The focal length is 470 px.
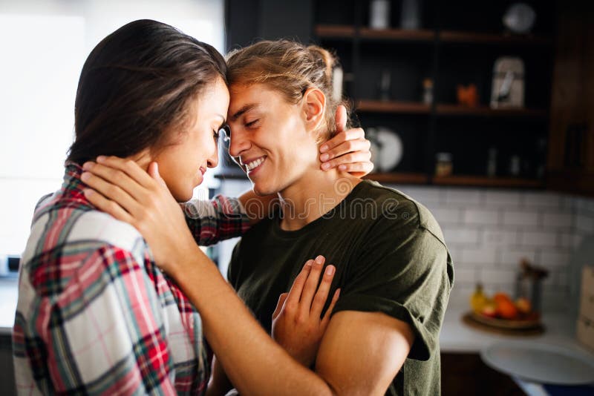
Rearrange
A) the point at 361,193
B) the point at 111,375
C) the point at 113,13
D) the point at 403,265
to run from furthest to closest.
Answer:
1. the point at 113,13
2. the point at 361,193
3. the point at 403,265
4. the point at 111,375

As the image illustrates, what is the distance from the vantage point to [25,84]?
282cm

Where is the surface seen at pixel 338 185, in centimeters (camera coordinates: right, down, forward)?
(12, -4, 138)

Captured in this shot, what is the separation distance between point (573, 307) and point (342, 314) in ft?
8.47

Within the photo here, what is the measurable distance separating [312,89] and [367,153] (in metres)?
0.25

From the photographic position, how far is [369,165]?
1.42m

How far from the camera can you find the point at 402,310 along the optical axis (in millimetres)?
958

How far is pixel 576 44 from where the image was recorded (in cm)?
256

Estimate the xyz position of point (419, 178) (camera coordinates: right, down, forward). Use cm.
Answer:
(74, -12, 285)

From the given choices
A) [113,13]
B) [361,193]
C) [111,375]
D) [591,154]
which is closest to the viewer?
[111,375]

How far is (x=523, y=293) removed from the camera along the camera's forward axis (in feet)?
9.90

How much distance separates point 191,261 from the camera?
0.99 metres

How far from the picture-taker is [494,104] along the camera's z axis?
292 cm

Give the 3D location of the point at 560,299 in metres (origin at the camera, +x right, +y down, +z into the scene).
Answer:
(1.76, 0.68, 3.16)

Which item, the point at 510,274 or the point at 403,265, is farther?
the point at 510,274

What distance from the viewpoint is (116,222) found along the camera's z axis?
0.86m

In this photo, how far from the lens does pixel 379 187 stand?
1269mm

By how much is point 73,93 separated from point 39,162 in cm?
47

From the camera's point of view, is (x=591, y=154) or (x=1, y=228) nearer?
(x=591, y=154)

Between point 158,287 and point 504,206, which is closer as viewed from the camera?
point 158,287

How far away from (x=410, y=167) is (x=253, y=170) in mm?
2026

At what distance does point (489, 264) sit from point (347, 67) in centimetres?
159

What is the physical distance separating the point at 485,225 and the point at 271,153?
88.1 inches
